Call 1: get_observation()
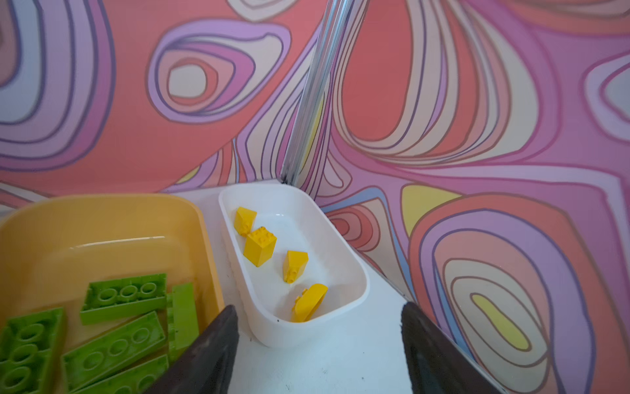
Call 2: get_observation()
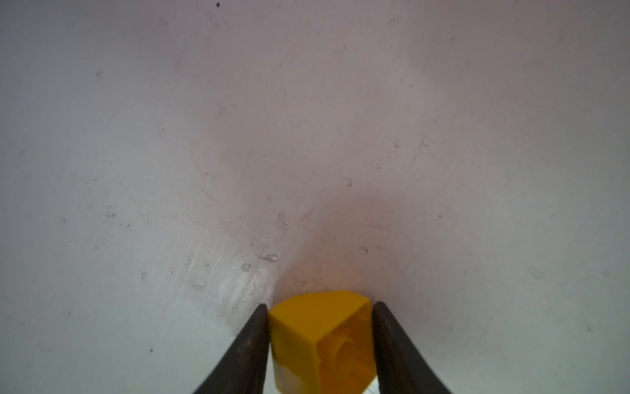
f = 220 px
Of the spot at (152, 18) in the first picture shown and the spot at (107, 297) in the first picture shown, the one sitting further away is the spot at (152, 18) in the first picture shown.
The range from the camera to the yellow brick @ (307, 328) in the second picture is eight centimetres.
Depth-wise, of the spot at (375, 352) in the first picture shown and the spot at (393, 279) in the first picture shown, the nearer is the spot at (375, 352) in the first picture shown.
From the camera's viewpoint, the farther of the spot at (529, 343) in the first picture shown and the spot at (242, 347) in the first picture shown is the spot at (529, 343) in the first picture shown.
